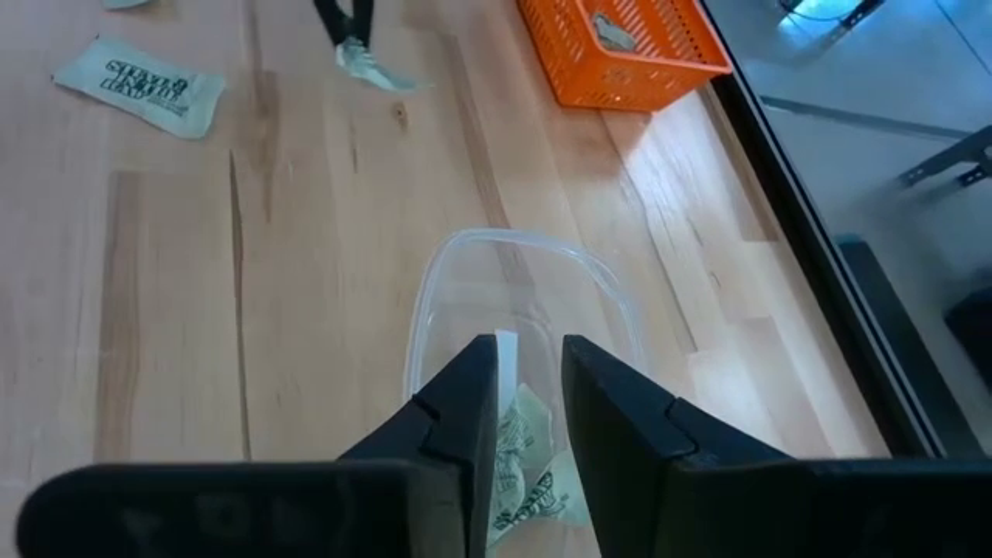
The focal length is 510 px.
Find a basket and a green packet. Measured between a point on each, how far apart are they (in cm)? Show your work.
Basket: at (600, 78), depth ≈ 30.0 cm
Green packet: at (160, 92), depth ≈ 22.1 cm
Gap across the image ≈ 21.4 cm
Depth gap = 30.0 - 22.1 = 7.9 cm
Distance = √(gap across the image² + depth gap²) = √(21.4² + 7.9²) = 22.8 cm
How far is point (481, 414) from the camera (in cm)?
7.2
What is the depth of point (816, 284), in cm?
34.9
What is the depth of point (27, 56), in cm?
20.7
